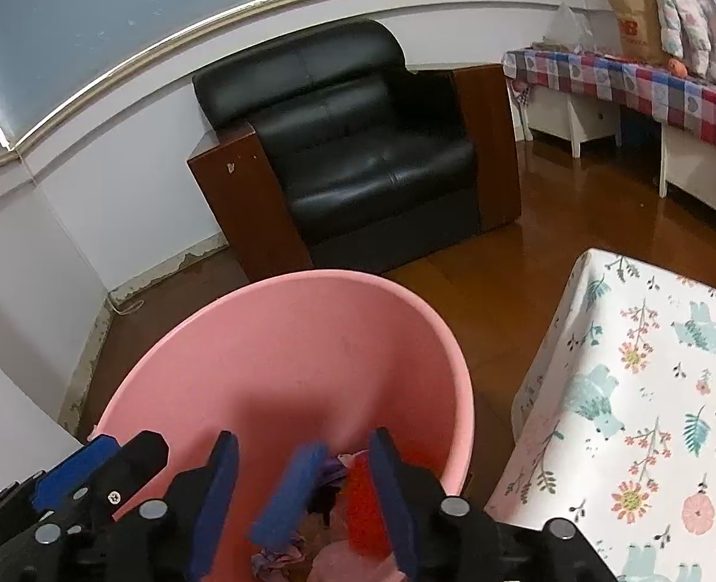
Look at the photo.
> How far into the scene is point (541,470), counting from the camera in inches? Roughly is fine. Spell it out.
five inches
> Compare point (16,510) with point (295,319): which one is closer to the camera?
point (16,510)
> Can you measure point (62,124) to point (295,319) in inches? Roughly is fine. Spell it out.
sixty-two inches
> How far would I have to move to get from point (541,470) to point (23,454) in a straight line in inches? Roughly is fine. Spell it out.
thirty-eight inches
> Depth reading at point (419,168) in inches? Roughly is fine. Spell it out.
thirty-seven inches
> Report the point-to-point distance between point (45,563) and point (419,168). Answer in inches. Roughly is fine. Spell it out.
thirty-nine inches
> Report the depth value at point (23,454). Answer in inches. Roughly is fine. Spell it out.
twenty inches
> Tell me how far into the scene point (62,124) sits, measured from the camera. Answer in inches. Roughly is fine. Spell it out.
forty-one inches
